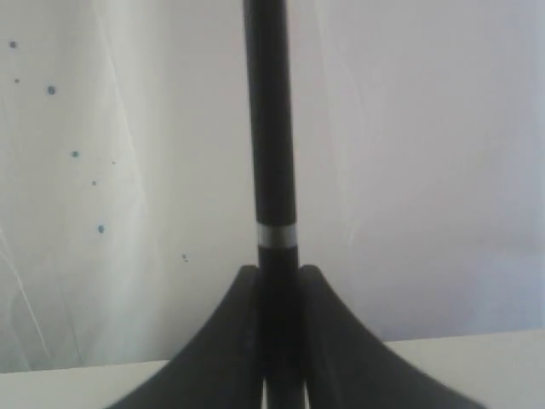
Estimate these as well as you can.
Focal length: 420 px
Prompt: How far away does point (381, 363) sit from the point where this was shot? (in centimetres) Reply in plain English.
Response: Close to 7 centimetres.

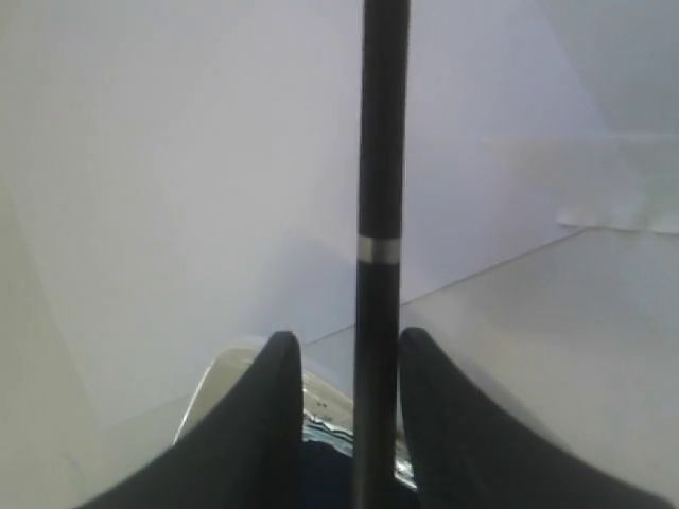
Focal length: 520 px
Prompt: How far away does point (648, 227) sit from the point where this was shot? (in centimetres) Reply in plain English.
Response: Close to 11 centimetres.

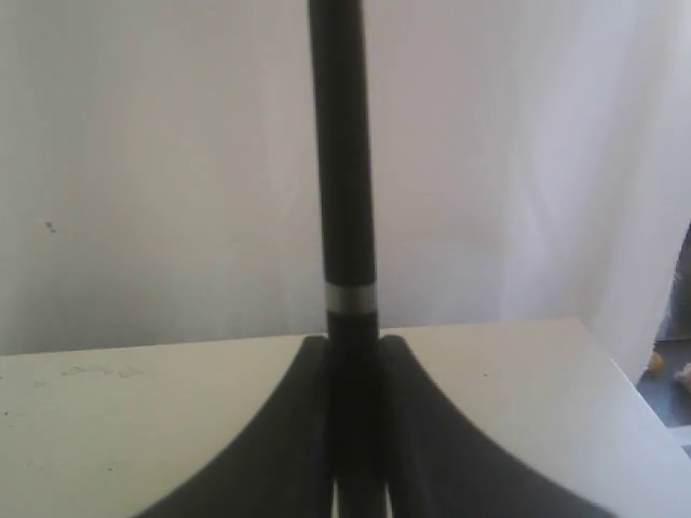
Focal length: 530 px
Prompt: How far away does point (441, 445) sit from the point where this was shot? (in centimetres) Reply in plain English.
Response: Close to 7 centimetres.

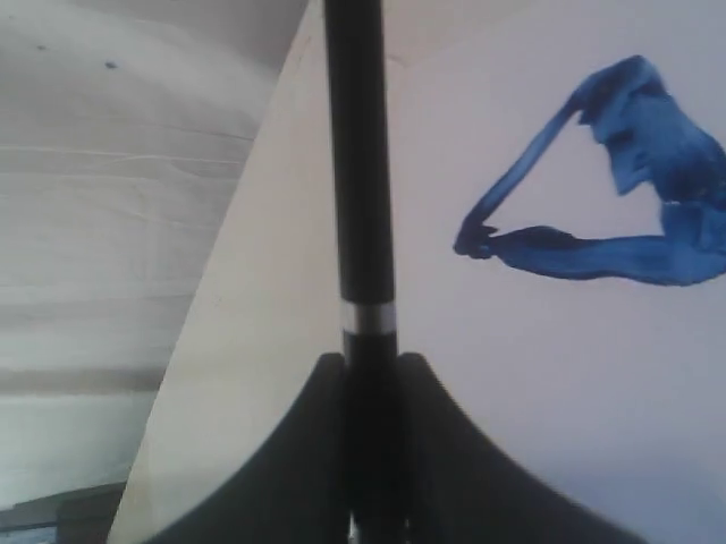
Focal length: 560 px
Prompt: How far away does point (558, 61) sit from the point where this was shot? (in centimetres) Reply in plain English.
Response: Close to 24 centimetres.

